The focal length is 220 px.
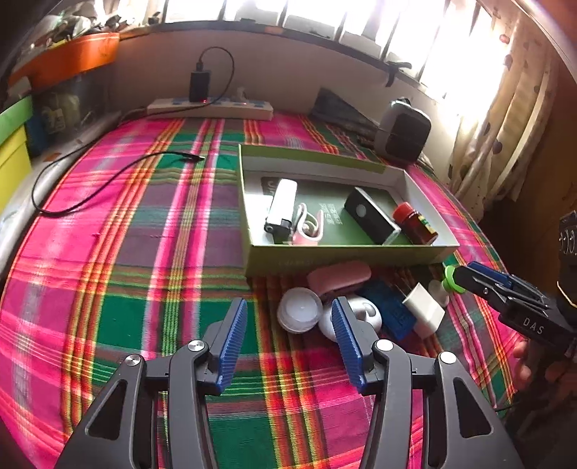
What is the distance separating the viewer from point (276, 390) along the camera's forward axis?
112 mm

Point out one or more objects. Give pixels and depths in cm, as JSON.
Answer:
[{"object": "white round tub", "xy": [299, 310], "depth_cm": 13.3}, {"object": "red-lidded jar", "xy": [415, 224], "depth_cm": 21.6}, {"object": "white adapter", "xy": [424, 310], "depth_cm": 15.2}, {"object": "pink clip", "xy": [307, 231], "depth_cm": 18.4}, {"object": "green cardboard box", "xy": [339, 258], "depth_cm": 15.9}, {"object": "blue block", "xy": [390, 307], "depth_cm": 15.4}]

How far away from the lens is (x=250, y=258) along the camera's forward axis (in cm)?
14.2

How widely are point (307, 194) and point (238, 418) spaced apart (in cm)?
21.8

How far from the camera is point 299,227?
6.95 inches

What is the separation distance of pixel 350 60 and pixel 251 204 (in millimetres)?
492

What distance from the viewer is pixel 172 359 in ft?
0.216

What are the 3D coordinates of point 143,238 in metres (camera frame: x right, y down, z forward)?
(-0.120, -0.006, 0.157)

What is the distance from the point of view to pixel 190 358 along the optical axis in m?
0.068

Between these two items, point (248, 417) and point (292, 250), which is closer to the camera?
point (248, 417)

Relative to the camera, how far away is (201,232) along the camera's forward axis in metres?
0.175

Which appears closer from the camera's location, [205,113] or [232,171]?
[232,171]

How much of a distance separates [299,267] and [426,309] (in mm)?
113

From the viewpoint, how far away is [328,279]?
0.150m

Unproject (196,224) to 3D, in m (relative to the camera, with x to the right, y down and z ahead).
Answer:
(-0.079, -0.018, 0.180)

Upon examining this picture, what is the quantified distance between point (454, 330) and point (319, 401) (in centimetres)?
16.1

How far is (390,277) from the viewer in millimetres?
193

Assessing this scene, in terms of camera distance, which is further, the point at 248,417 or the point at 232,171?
the point at 232,171
